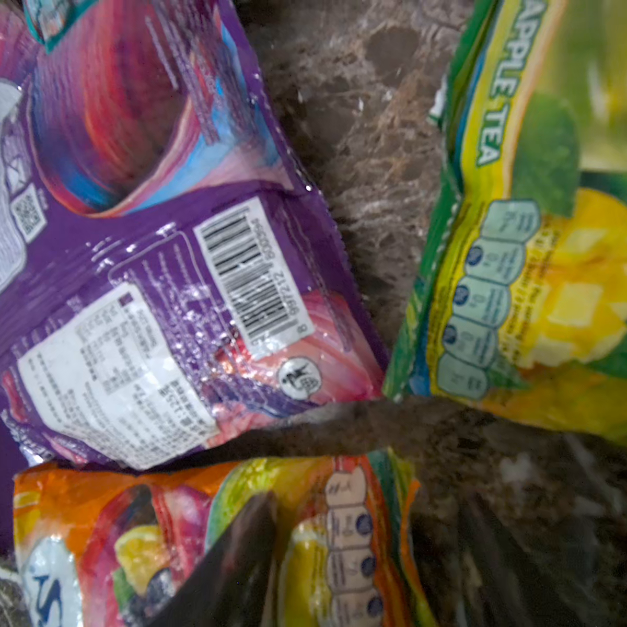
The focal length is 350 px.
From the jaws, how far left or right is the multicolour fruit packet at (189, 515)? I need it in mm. 51 mm to the left
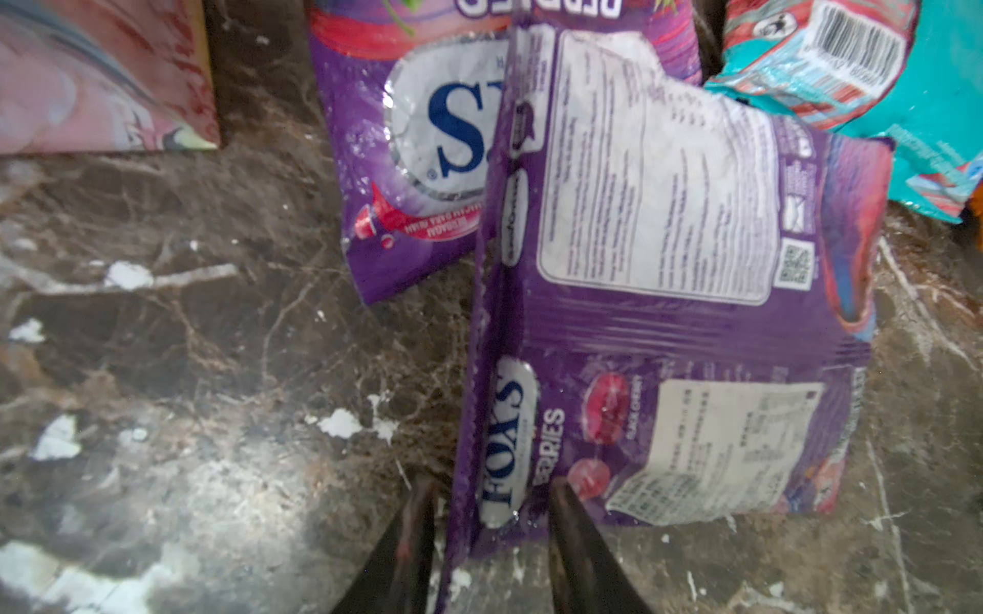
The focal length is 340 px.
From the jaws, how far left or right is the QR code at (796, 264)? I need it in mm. 84 mm to the right
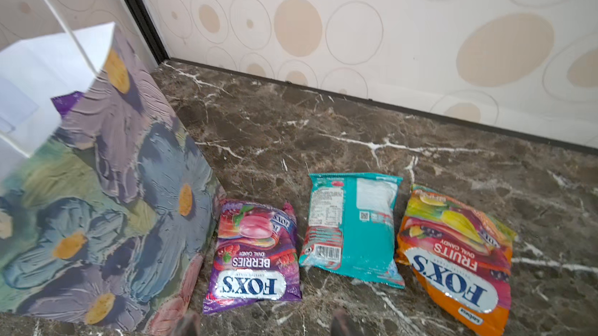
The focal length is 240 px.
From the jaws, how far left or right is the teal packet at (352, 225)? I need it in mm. 124 mm to the right
